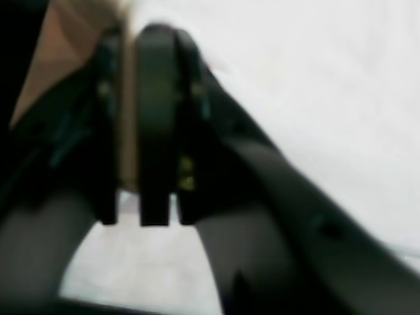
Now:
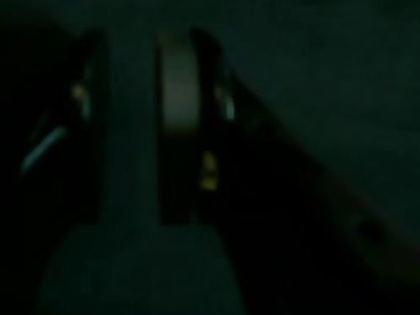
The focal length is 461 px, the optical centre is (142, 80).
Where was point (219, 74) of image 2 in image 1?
on the gripper
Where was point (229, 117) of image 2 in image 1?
on the gripper
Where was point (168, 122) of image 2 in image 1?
on the gripper
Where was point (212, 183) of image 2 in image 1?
on the gripper
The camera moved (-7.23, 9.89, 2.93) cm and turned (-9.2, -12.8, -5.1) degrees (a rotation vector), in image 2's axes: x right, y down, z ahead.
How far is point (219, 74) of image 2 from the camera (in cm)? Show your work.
In image 1: it moves with the camera, so can't triangulate
Estimated depth: about 9.1 cm
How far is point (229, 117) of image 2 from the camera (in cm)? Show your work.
In image 1: it moves with the camera, so can't triangulate
Estimated depth: about 8.3 cm
